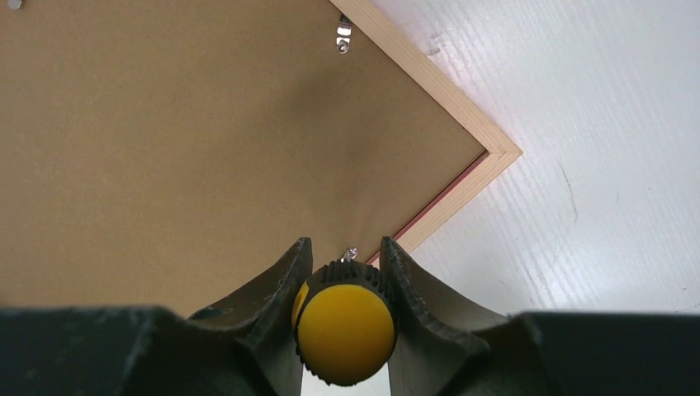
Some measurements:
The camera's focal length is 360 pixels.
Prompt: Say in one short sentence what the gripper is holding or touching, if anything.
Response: The gripper is holding a yellow-orange and black handle, which looks like a screwdriver's.

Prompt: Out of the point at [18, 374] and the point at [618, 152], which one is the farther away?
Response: My answer is the point at [618, 152].

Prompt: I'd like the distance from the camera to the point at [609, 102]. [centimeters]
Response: Depth: 21.4 cm.

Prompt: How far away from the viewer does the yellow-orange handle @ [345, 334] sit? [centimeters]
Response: The depth is 8.8 cm.

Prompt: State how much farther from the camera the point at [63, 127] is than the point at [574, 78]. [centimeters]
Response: About 3.5 cm.

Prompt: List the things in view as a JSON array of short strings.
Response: ["wooden frame", "brown backing board", "metal clips", "yellow-orange and black handle", "black gripper fingers", "white surface"]

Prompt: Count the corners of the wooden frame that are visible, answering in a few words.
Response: One corner.

